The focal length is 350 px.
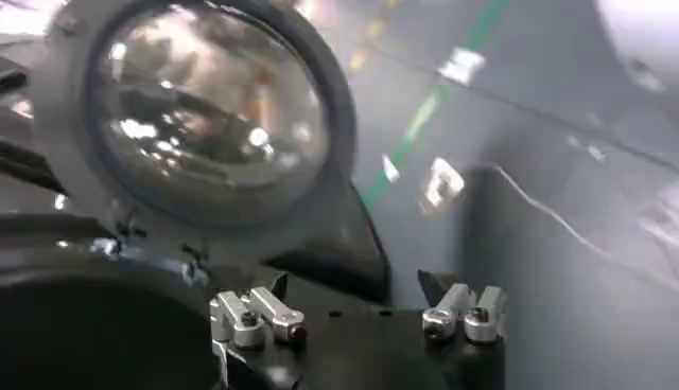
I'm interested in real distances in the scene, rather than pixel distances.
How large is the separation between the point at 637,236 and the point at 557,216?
88 millimetres

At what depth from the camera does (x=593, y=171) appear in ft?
1.380

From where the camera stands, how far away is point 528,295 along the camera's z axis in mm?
425

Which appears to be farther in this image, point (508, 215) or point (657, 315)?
point (508, 215)

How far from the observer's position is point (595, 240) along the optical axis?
15.25 inches

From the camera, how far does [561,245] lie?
1.368ft

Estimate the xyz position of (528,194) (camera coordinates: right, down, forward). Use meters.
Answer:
(0.267, -0.001, 0.485)

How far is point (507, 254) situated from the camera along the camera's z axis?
47.5cm

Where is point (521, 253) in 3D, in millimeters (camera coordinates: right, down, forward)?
(242, 77, 457)

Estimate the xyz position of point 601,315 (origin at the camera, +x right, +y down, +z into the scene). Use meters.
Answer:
(0.268, 0.122, 0.352)

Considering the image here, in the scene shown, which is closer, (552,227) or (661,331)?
(661,331)

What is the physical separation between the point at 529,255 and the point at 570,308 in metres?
0.082

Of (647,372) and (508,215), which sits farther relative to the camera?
(508,215)

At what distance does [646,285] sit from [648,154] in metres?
0.145

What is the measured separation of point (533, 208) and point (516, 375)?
21.3cm

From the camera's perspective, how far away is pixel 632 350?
0.320 meters

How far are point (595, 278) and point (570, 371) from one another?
10.0 cm

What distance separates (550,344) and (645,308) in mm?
97

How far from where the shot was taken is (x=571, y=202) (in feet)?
1.405

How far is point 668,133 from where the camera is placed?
37.2 centimetres

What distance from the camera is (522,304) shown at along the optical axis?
42.6cm
